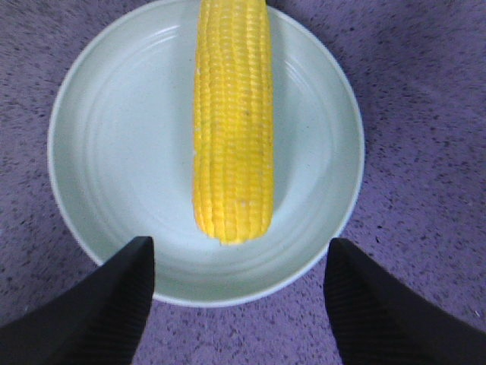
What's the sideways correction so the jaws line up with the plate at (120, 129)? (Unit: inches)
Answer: left by 3.0 in
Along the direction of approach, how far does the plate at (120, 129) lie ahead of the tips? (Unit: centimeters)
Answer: about 13.0 cm
